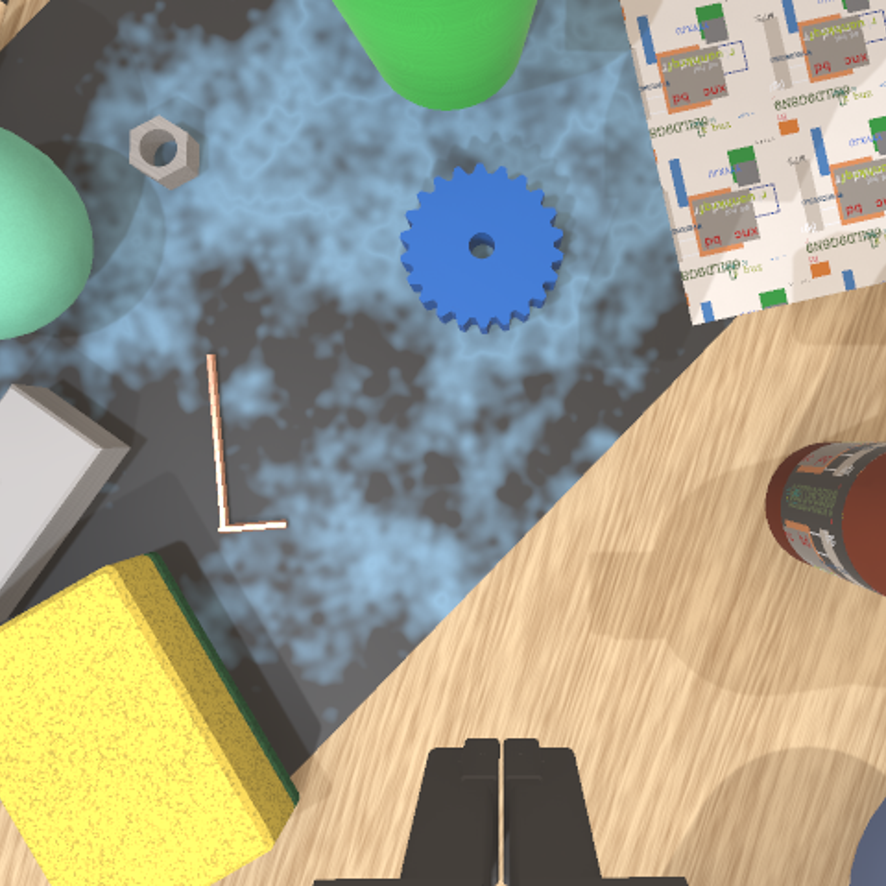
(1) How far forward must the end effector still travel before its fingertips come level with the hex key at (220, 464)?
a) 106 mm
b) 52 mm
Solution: a) 106 mm
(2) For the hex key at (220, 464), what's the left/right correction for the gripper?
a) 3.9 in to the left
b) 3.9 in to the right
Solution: a) 3.9 in to the left
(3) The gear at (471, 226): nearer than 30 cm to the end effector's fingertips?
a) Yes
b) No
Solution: a) Yes
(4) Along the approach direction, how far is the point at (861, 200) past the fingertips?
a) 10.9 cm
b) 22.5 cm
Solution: a) 10.9 cm
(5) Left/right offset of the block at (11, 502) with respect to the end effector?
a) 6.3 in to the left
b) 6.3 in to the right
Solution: a) 6.3 in to the left
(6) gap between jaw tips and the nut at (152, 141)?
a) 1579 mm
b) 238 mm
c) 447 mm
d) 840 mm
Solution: b) 238 mm
